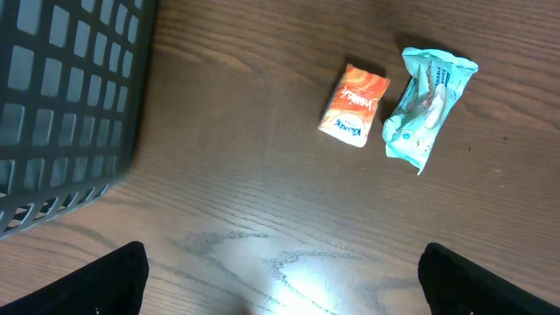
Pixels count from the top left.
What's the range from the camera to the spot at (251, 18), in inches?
12.9
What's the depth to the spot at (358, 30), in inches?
12.5
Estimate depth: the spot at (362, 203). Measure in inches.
12.6
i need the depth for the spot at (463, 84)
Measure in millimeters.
279
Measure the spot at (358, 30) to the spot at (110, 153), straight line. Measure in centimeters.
29.5
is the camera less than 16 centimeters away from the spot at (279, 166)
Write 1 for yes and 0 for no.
0
